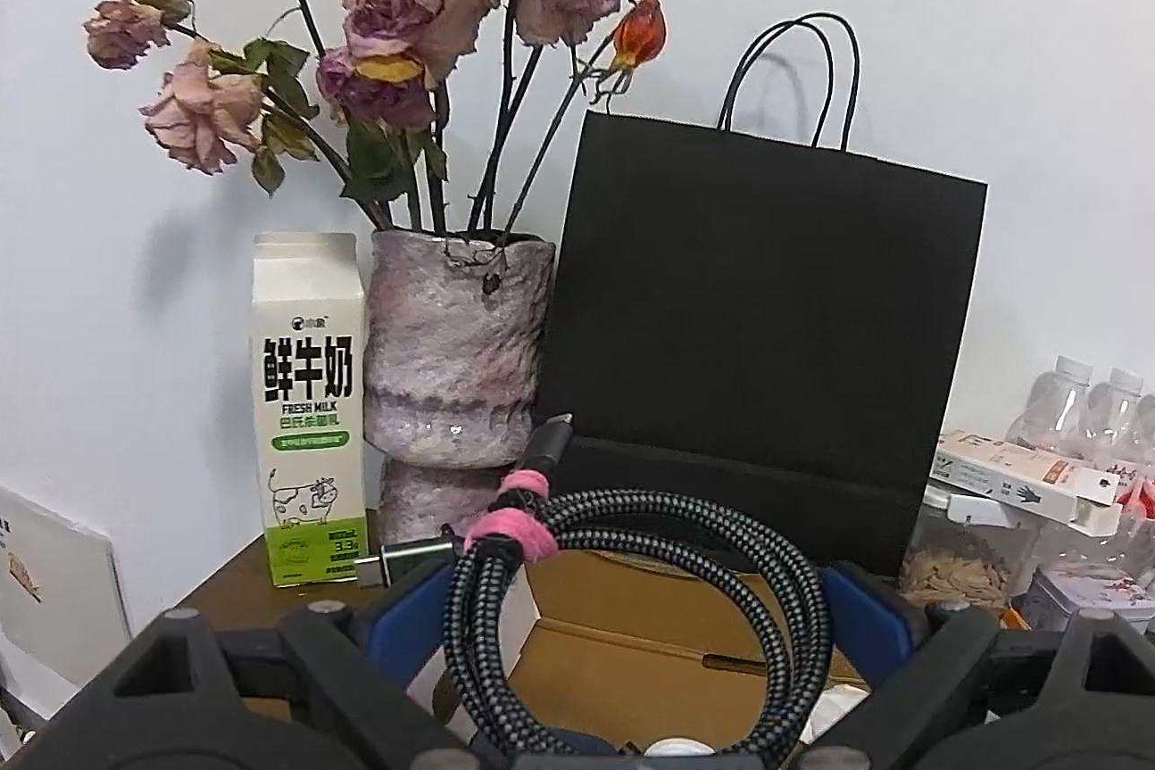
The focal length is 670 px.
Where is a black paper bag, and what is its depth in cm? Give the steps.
Location: (760, 305)
Endpoints: (551, 305), (950, 379)
Size in pixels = sqrt((950 - 551)^2 + (379 - 305)^2) = 406 px
True size: about 24.7 cm
Distance from the camera = focal length * true size / size in pixels = 670 * 24.7 / 406 = 40.8 cm
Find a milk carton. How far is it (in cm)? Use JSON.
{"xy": [310, 318], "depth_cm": 36.3}
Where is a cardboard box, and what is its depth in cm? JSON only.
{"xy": [1063, 491], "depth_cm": 36.7}
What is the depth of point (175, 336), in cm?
54.0
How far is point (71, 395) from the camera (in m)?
0.570
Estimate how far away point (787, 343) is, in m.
0.387
